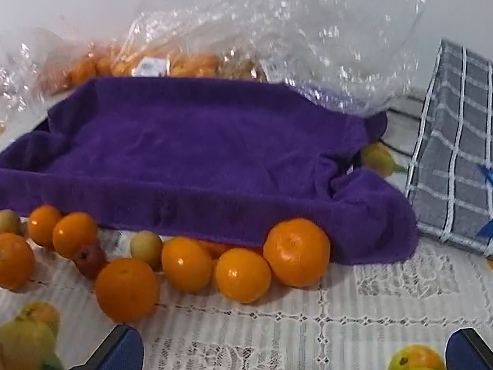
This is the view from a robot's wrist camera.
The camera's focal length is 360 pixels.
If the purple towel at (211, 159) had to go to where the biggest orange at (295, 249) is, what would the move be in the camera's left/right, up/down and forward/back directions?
Right: 77 millimetres, then down: 74 millimetres, then back: 102 millimetres
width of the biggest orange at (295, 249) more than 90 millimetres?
No
